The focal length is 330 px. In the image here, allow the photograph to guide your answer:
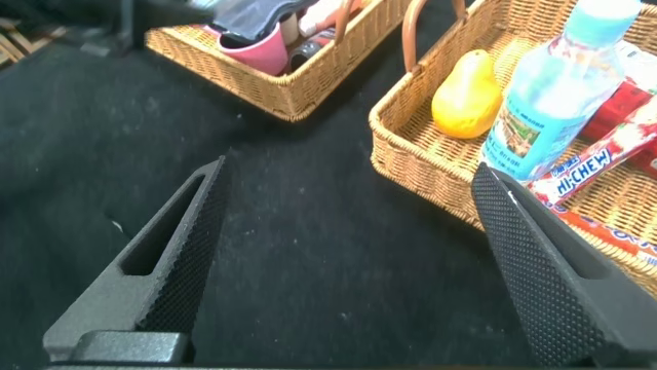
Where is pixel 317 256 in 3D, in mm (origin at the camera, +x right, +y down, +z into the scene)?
(-9, 67, 331)

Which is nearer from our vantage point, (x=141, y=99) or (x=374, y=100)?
(x=374, y=100)

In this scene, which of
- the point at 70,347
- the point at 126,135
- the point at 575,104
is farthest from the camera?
the point at 126,135

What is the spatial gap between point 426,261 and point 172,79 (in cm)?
46.3

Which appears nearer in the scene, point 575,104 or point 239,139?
point 575,104

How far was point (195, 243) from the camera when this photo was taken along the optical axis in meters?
0.10

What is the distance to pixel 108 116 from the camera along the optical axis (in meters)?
0.49

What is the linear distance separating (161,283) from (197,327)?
269 millimetres

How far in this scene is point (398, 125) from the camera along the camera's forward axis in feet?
1.26

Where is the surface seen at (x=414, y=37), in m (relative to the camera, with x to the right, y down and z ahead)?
(0.089, -0.152, 0.336)

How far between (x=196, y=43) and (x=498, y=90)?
1.234 ft

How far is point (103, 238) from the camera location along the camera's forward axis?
1.238ft

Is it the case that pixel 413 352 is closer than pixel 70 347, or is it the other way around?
pixel 70 347

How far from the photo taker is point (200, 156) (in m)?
0.42

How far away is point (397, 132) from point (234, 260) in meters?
0.23

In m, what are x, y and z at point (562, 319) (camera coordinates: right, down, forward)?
(0.056, 0.031, 0.078)

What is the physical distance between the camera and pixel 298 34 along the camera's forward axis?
19.78 inches

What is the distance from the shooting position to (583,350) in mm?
72

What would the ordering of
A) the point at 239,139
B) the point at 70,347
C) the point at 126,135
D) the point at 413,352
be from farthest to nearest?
the point at 126,135
the point at 239,139
the point at 413,352
the point at 70,347

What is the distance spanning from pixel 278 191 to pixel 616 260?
301 mm

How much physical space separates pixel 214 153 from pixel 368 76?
9.11 inches

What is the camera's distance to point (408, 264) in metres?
0.31

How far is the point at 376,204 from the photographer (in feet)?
1.15
